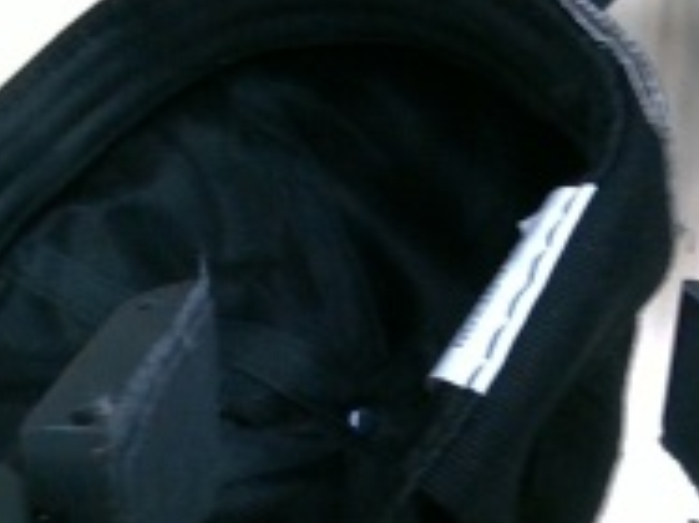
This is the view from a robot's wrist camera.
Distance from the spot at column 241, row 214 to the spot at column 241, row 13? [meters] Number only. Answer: 0.055
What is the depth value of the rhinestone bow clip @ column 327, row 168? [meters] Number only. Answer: Not in this picture
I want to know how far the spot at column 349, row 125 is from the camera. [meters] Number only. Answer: 0.226
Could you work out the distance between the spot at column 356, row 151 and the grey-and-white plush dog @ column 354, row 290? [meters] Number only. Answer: Not in this picture
